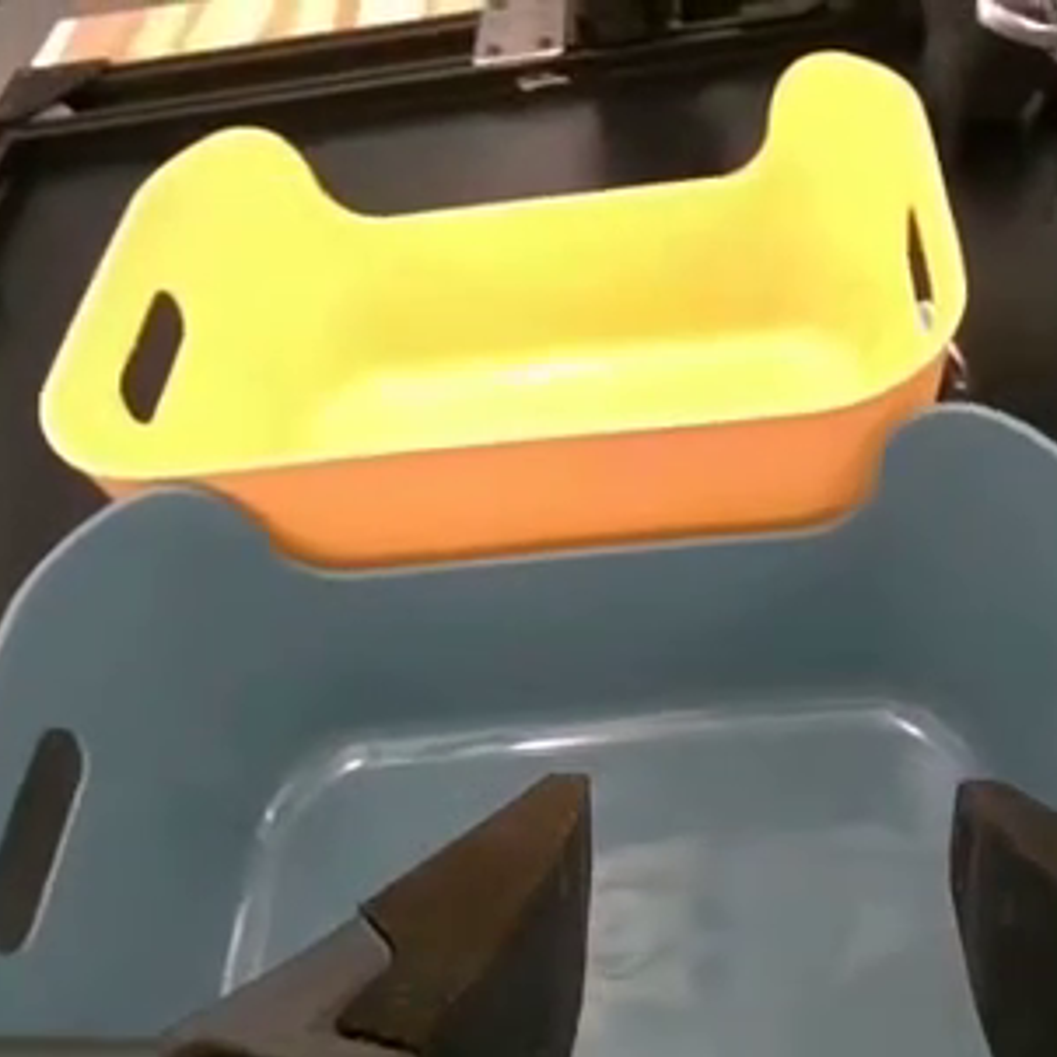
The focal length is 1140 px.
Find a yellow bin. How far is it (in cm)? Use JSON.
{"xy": [617, 365], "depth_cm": 48.3}
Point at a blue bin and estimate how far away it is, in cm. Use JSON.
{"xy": [782, 680], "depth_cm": 38.3}
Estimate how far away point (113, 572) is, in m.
0.313
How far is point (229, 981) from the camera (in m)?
0.349
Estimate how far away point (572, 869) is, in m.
0.090
